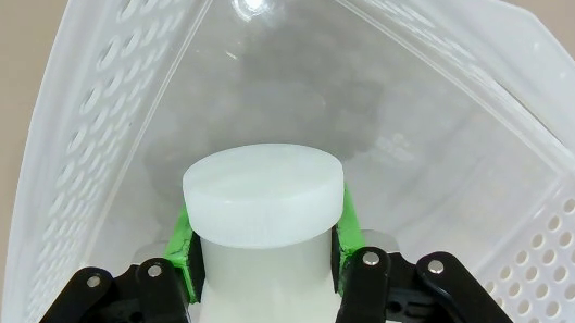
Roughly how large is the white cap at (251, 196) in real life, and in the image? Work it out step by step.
Real size ≈ 5.1 cm
Edge pixels: (184, 196), (342, 196)
Apparent size = 342 − 184 = 158 px
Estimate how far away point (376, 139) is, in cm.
15.0
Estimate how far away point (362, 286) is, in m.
0.090
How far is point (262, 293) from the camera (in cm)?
11.8
